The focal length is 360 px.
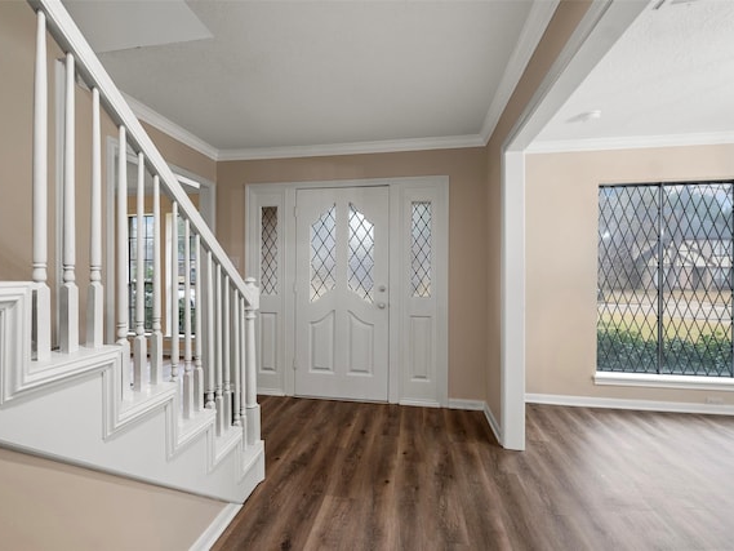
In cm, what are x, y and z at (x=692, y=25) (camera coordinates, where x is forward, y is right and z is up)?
(180, 156, 121)

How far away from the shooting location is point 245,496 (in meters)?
1.88

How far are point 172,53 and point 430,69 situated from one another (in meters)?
1.48

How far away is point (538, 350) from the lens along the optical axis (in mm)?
3429

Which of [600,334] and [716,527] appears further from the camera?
[600,334]

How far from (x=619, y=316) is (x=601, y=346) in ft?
1.04

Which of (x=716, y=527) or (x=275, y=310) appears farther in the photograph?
(x=275, y=310)

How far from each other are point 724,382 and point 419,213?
9.64ft

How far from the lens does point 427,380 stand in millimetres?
3349

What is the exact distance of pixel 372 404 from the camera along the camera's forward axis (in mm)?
3364

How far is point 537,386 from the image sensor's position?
11.3 ft

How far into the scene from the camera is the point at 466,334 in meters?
3.28

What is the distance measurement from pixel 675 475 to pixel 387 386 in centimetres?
202

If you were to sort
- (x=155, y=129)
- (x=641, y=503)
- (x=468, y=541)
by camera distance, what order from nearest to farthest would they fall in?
(x=468, y=541) → (x=641, y=503) → (x=155, y=129)

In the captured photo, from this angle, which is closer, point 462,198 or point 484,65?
point 484,65

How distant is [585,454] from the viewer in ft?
8.04

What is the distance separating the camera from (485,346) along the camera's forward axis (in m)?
3.24

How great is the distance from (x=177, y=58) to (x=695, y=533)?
3586 millimetres

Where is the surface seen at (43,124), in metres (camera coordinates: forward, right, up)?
(0.84, -0.78, 0.36)

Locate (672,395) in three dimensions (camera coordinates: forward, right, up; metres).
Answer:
(3.25, 2.66, -1.05)

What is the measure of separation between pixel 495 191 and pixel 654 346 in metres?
2.13

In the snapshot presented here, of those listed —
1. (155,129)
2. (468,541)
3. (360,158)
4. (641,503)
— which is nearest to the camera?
(468,541)

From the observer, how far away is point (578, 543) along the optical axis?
165 cm
